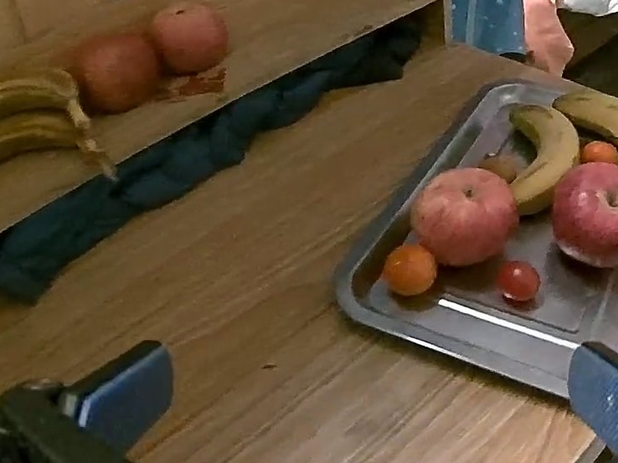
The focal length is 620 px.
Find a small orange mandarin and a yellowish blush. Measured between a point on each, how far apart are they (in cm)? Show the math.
Small orange mandarin: pixel (410, 269), depth ~ 38.0 cm
Yellowish blush: pixel (462, 214), depth ~ 37.5 cm
Gap across the image ~ 4.6 cm
Depth gap = 38.0 - 37.5 = 0.5 cm
Total distance = sqrt(gap across the image**2 + depth gap**2) = sqrt(4.6**2 + 0.5**2) = 4.6 cm
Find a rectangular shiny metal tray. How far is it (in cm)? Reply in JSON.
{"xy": [501, 336], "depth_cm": 36.2}
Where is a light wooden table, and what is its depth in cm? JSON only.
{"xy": [233, 286], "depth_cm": 41.4}
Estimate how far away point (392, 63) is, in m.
0.604
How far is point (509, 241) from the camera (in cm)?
42.1
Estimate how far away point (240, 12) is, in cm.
58.3
